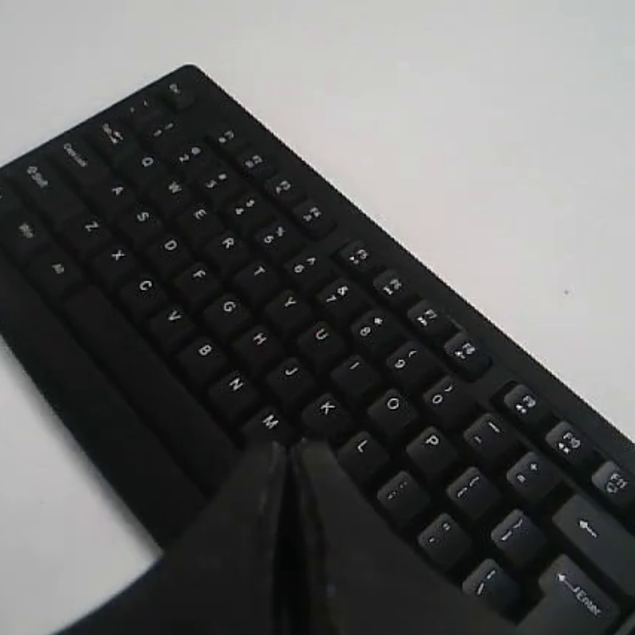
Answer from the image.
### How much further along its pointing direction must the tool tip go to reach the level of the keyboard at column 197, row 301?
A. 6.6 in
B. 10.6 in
A

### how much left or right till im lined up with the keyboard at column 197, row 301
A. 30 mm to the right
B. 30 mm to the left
B

